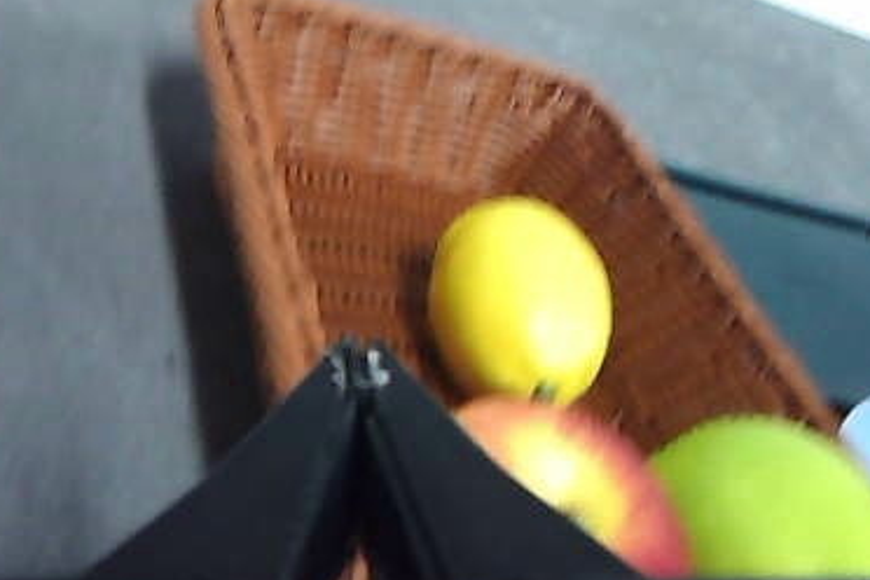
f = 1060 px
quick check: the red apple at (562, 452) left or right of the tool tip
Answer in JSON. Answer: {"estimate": "right"}
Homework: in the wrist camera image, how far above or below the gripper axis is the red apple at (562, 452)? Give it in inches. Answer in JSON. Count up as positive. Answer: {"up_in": -3.1}
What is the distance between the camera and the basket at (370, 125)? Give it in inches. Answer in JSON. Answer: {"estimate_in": 17.0}
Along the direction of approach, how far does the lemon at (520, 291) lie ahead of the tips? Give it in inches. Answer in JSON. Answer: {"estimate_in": 6.9}
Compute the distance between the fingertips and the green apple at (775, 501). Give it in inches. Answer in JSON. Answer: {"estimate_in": 7.1}
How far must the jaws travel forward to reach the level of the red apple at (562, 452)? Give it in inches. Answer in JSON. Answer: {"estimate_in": 3.7}
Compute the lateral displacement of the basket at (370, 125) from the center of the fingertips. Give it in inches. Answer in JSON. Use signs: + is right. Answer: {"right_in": 0.2}
